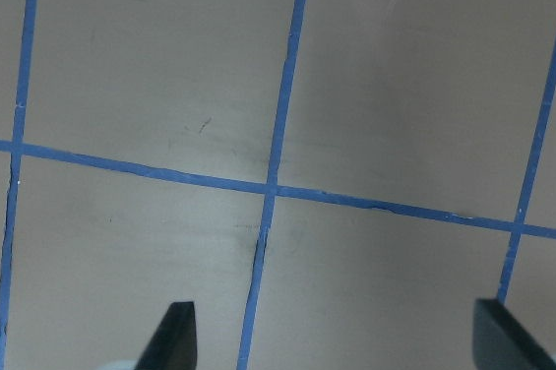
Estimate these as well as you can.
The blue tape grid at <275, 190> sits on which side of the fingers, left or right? Left.
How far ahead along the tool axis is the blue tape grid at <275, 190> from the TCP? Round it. 27 cm.
